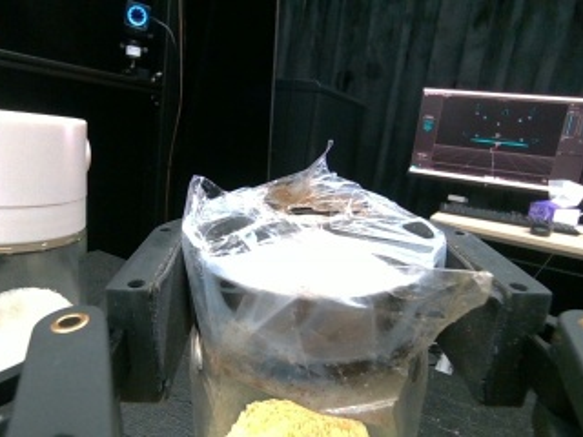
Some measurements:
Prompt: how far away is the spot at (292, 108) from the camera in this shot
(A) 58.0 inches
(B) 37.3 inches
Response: (A)

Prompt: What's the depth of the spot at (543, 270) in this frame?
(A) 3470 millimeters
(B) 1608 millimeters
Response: (B)

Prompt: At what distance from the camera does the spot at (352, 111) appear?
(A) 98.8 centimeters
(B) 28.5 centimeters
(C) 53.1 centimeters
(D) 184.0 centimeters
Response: (D)

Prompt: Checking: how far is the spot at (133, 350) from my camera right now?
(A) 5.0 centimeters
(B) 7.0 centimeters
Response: (B)

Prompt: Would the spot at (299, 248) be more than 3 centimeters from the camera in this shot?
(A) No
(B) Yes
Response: (B)

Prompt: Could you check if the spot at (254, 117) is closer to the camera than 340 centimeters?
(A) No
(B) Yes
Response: (B)

